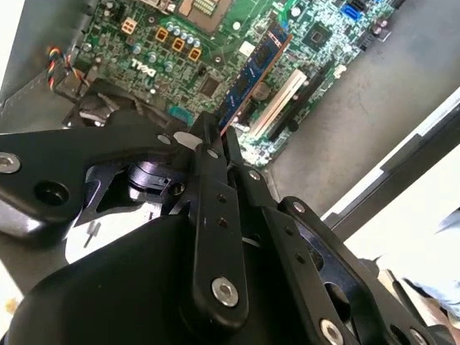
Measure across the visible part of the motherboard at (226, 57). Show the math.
Actual span: about 28.2 cm
Opposite edges: (76, 57), (354, 57)
Span in the image = 354 - 76 = 278 px
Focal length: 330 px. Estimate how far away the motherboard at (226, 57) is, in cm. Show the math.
Depth = focal length * actual span / span in the image = 330 * 28.2 / 278 = 33.5 cm
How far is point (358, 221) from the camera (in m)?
0.237
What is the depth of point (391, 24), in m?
0.306
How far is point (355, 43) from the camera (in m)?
0.323
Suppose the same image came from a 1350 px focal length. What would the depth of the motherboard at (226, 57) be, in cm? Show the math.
Depth = focal length * actual span / span in the image = 1350 * 28.2 / 278 = 136.9 cm
